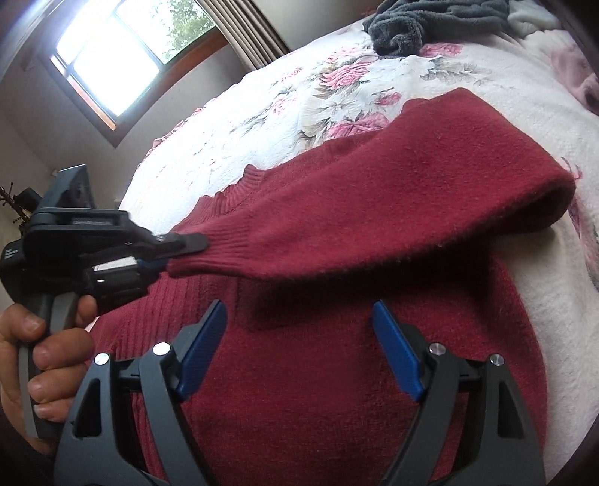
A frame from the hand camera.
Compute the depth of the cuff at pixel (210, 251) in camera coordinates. 16.9 cm
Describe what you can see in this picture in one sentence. A red sweater lies partly folded on a bed with a floral cover, while a person's hand on the left holds a dark gripping tool at one sleeve and a window lets in light behind.
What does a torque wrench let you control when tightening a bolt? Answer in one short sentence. It lets you control how much turning force is applied to the bolt.
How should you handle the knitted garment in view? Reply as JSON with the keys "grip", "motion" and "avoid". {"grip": "pinch a fold of the fabric gently but firmly", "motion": "lift and fold slowly, then smooth it flat", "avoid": "snagging or stretching the knit"}
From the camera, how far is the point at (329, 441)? 9.2 cm
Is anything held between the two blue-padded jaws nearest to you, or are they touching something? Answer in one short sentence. The jaws are open and don't appear to be gripping anything.
